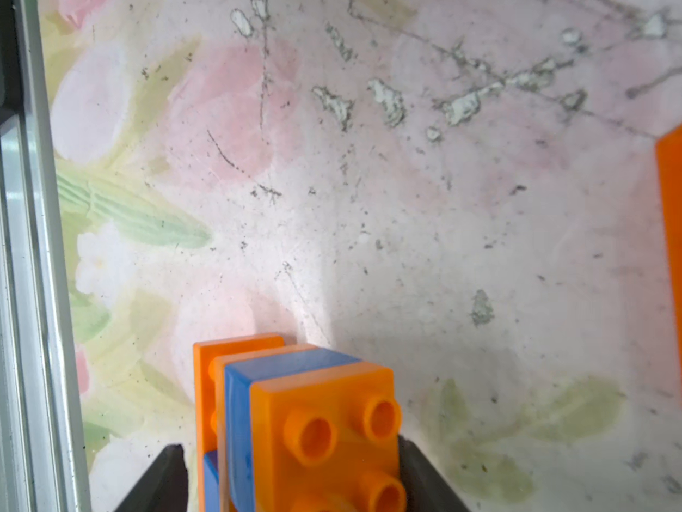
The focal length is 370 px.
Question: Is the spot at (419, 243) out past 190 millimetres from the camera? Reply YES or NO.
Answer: NO

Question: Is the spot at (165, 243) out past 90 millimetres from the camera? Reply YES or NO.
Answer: YES

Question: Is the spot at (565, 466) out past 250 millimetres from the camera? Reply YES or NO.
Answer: NO

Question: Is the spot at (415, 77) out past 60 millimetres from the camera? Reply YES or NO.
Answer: YES

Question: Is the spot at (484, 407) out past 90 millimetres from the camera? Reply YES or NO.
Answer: YES

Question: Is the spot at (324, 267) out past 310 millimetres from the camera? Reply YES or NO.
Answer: NO

